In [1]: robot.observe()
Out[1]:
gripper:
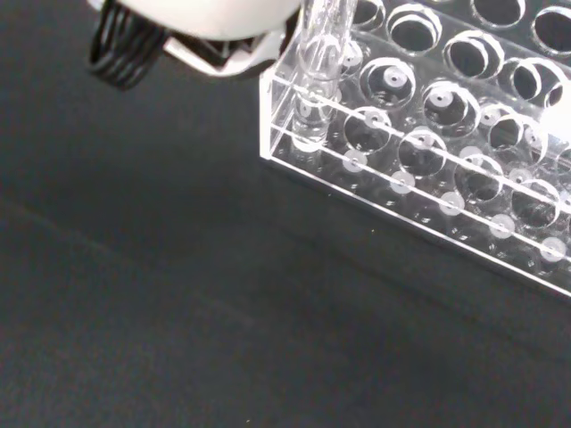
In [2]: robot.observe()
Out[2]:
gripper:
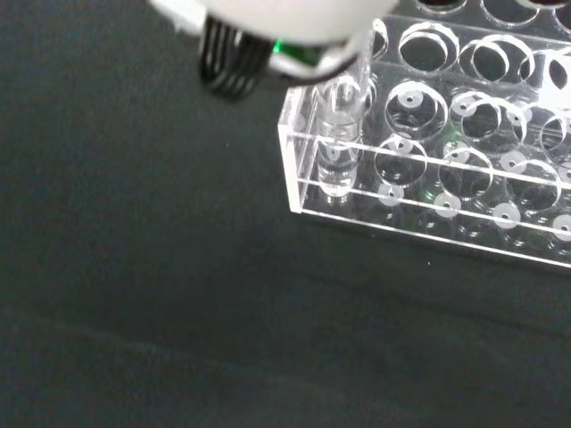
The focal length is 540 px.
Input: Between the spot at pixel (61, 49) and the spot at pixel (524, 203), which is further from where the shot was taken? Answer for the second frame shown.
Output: spot at pixel (61, 49)
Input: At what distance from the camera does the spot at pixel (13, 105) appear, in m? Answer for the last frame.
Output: 0.271
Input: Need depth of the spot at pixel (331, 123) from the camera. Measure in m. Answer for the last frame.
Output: 0.186
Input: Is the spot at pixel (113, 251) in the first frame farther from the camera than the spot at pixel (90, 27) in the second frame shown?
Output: nope
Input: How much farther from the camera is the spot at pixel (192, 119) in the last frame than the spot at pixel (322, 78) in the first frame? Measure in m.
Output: 0.064
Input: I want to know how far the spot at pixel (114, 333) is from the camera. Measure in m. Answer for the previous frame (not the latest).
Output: 0.232
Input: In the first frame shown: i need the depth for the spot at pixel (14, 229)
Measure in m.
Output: 0.243
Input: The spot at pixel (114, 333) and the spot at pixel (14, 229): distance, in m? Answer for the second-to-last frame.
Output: 0.066
